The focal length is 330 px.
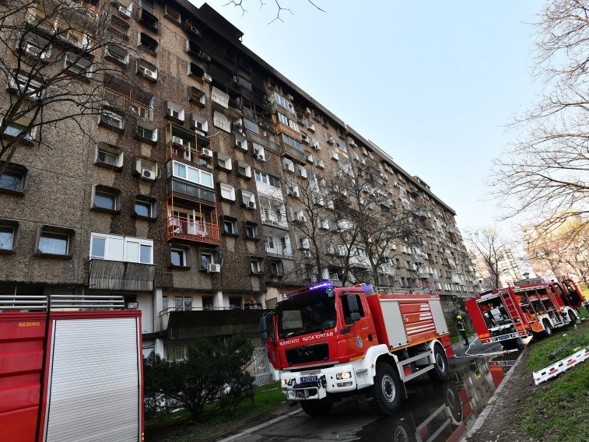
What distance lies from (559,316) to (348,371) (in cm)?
1723

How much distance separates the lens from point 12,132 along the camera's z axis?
49.3 feet

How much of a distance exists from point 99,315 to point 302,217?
2409 centimetres

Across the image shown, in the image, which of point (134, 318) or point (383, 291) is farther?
point (383, 291)

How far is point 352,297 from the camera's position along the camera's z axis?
7.80m

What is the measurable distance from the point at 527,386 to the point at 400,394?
9.58ft

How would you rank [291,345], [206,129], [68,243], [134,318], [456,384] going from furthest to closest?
1. [206,129]
2. [68,243]
3. [456,384]
4. [291,345]
5. [134,318]

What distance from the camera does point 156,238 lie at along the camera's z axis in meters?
18.1

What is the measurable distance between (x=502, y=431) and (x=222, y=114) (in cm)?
2678

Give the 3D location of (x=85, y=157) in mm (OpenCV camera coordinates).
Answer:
(-10567, -3216, 16837)

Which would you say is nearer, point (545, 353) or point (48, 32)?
point (48, 32)

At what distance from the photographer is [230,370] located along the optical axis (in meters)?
9.47

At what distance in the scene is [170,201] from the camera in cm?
1973

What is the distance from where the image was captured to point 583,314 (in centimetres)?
2643

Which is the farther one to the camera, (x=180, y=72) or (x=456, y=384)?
(x=180, y=72)

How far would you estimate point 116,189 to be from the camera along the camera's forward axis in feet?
56.4

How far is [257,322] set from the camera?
20.1 m

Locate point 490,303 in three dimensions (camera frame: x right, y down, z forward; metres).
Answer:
(9.74, 4.11, 16.11)

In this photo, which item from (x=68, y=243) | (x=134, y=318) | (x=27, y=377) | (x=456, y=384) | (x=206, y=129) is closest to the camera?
(x=27, y=377)

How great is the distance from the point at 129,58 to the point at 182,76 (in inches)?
164

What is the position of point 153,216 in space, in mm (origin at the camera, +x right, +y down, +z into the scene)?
(-7823, -238, 18396)

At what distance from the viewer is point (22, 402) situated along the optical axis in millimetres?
5120

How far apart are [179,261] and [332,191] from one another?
1060 cm
